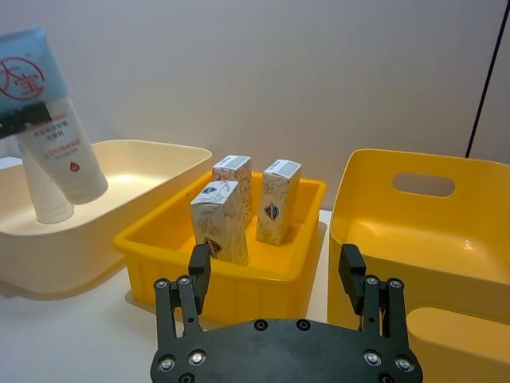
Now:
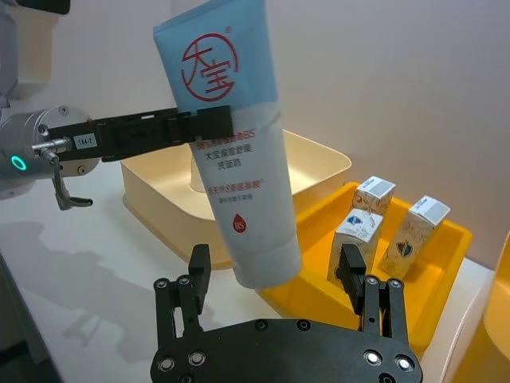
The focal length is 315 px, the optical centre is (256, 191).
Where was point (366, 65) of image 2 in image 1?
[197, 56]
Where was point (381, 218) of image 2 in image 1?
[236, 183]
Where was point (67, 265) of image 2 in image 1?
out of view
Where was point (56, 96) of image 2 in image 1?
out of view
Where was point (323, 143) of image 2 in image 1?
[181, 142]
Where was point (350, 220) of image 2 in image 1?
[205, 191]
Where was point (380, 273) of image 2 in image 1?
[259, 244]
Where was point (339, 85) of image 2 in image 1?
[179, 82]
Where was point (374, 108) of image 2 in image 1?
[216, 96]
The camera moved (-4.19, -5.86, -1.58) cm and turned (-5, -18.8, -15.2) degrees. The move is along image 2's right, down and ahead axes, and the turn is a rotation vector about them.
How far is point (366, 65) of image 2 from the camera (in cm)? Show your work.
Same point in image 1: (197, 56)
Lens distortion: small
Corrected for the turn = (197, 56) rotated by (5, 18.8, 15.2) degrees = (343, 23)
Shift in y = 23 − 65 = -42 px
Pixels from centre = 23 − 191 = -168 px
Depth = (focal length × move down − pixels from centre × move ahead) / shift = (315 × (-5.86) − (-168) × (-1.58)) / (-42) = (-1845.9 − 265.44) / (-42) = -2111.34 / (-42) = 50.3 cm
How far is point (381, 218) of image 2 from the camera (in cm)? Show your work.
Same point in image 1: (236, 183)
Lens distortion: small
Corrected for the turn = (236, 183) rotated by (5, 18.8, 15.2) degrees = (347, 164)
Shift in y = 164 − 218 = -54 px
Pixels from centre = 164 − 191 = -27 px
Depth = (focal length × move down − pixels from centre × move ahead) / shift = (315 × (-5.86) − (-27) × (-1.58)) / (-54) = (-1845.9 − 42.66) / (-54) = -1888.56 / (-54) = 35.0 cm
